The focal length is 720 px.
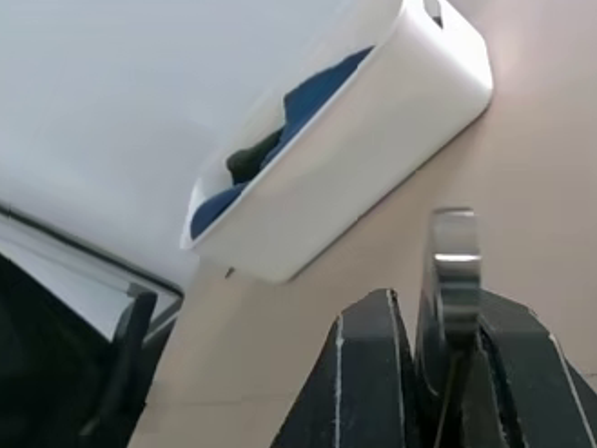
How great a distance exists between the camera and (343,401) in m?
0.069

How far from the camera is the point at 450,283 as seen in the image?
66mm

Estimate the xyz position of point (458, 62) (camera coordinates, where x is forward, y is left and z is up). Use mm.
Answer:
(445, -100, 101)

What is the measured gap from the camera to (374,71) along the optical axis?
1.441 ft

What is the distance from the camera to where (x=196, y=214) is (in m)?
0.535

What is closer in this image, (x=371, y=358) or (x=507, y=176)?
(x=371, y=358)

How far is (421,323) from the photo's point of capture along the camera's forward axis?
2.94 inches

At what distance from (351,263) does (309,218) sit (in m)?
0.046

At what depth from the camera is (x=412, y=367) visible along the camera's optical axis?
0.249 feet

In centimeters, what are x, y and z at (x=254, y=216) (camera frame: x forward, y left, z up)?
(51.8, 3.0, 0.5)

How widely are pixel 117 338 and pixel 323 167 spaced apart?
0.678 meters

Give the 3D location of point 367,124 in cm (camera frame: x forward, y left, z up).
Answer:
(45.8, -4.5, 6.3)

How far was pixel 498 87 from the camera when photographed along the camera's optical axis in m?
0.451

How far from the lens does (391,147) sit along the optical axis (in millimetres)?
466

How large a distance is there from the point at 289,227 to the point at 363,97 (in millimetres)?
123

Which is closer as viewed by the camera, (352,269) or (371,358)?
(371,358)

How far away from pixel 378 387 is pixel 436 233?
0.054 feet

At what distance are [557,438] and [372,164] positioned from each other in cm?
42.1

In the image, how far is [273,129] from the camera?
0.589 metres

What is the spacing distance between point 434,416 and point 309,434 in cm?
1.3
